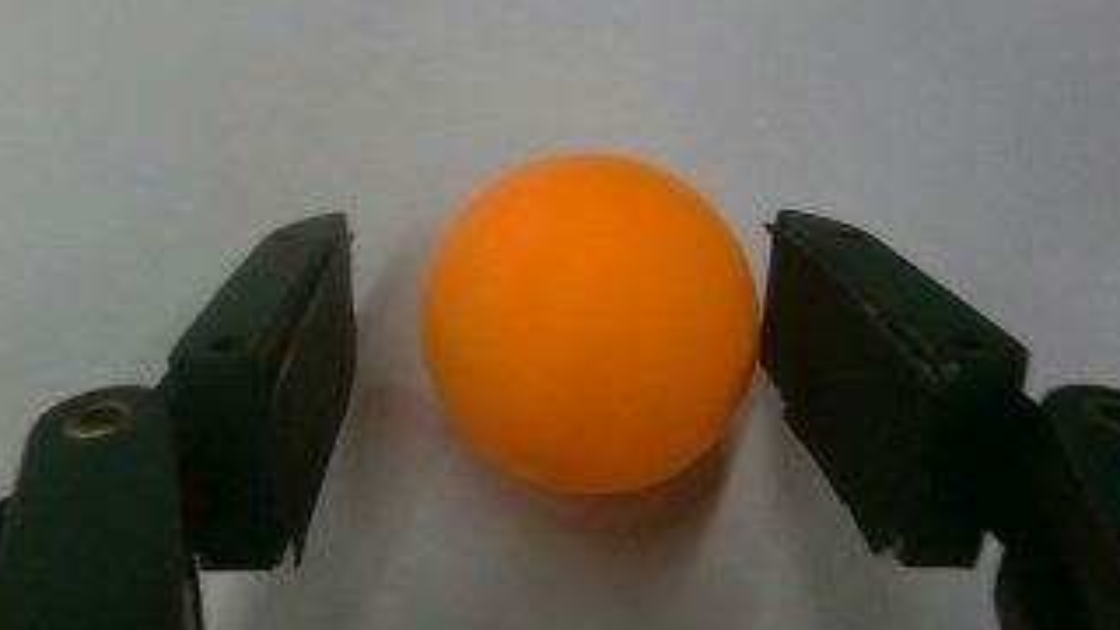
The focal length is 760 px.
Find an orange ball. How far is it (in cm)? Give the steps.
Position in the image: (593, 323)
Opposite edges: (589, 155), (589, 495)
Apparent span = 495 − 155 = 340 px
Actual span ≈ 3.8 cm
Distance = focal length × actual span ÷ apparent span = 760 × 3.8 ÷ 340 = 8.5 cm
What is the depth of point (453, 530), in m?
0.099
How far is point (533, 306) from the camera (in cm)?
7.9
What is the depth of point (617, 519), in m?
0.100
